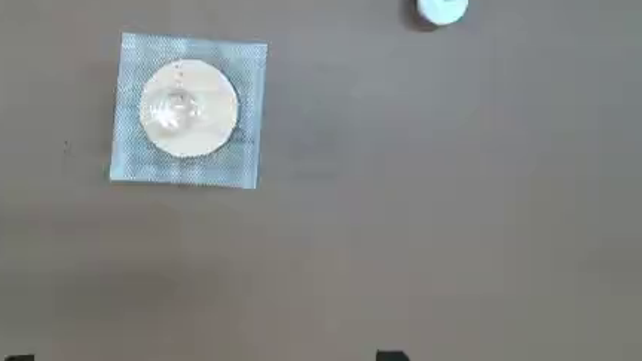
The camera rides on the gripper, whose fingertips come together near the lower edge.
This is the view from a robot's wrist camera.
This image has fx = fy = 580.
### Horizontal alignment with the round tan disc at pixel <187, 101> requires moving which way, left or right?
left

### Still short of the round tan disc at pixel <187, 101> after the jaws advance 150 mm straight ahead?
yes

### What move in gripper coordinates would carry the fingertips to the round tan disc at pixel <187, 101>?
left by 40 mm, up by 61 mm, forward by 343 mm

